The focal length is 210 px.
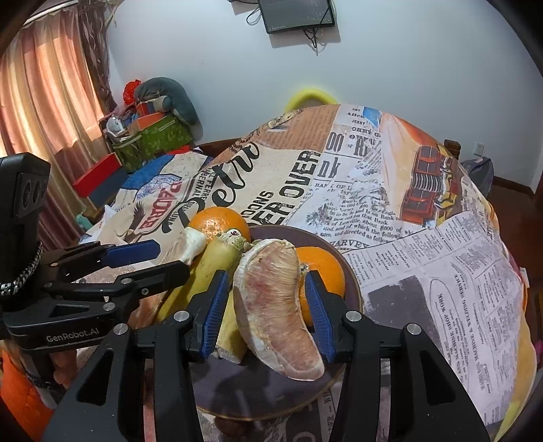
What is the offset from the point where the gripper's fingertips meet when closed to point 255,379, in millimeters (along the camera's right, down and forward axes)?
(-8, 81, 1)

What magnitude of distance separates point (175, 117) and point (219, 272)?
1655 mm

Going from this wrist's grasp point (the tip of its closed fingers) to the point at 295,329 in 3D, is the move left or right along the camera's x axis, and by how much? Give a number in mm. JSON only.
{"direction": "right", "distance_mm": 19}

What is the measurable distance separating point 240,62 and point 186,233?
1386 millimetres

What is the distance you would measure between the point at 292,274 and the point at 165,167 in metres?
0.947

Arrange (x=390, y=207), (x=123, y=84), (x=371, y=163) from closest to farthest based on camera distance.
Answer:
(x=390, y=207) < (x=371, y=163) < (x=123, y=84)

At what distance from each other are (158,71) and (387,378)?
198.5 cm

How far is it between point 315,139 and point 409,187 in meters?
0.213

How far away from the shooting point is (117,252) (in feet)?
0.487

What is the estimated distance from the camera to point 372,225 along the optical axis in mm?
226

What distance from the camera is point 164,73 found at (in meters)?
1.198

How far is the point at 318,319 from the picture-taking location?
3.34 inches

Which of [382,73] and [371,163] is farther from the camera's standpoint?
[382,73]

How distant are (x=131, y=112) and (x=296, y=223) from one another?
69.54 inches

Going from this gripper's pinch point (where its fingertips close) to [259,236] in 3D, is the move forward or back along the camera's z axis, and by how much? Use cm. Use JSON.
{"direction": "forward", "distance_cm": 9.2}

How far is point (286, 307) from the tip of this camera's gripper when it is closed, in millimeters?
20

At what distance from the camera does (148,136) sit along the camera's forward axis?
1193mm

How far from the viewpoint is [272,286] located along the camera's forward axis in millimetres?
127

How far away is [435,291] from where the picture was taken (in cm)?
14.0

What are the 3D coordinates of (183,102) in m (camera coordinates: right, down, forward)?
(-0.600, -0.898, 1.268)

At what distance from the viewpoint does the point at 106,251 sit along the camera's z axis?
0.143 m

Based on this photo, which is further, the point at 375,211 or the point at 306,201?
the point at 306,201

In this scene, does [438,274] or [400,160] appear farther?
[400,160]

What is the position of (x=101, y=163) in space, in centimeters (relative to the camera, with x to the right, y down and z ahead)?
(-82.1, -31.1, 78.2)

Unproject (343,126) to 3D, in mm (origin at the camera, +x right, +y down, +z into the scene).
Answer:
(172, -218, 405)

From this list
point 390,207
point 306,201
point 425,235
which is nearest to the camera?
point 425,235

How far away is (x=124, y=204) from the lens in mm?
787
